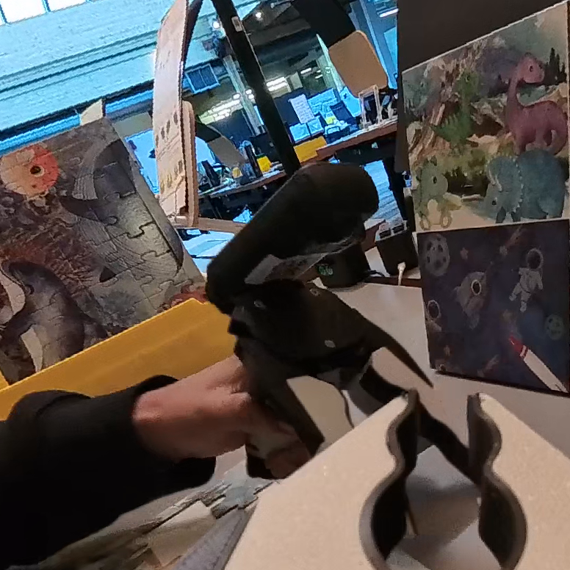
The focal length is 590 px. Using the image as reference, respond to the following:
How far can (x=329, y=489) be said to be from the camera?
95 mm

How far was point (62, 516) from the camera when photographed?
1.335ft

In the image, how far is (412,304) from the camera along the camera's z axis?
0.684m

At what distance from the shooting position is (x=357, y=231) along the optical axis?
323mm

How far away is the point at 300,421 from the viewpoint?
0.962 ft

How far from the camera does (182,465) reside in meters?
0.404
